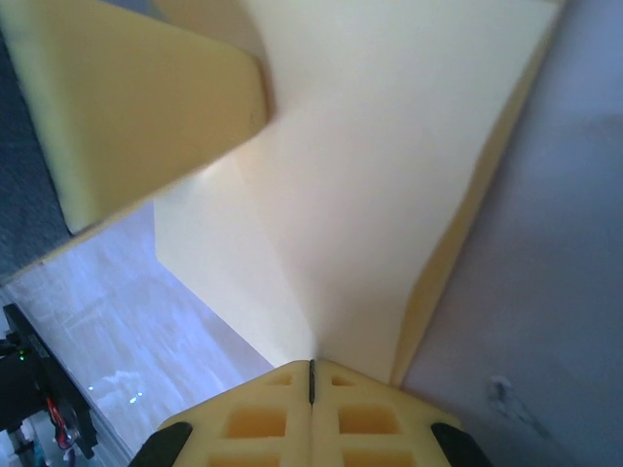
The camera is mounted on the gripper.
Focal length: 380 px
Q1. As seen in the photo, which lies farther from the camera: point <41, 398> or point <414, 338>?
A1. point <41, 398>

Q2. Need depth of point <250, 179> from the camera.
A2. 9.0 cm

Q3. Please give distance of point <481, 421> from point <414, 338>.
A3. 1.8 cm

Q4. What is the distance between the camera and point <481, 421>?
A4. 6.8 cm

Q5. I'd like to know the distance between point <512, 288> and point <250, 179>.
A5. 5.9 cm

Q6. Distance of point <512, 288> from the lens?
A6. 5.7 cm

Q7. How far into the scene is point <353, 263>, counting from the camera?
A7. 7.7 cm

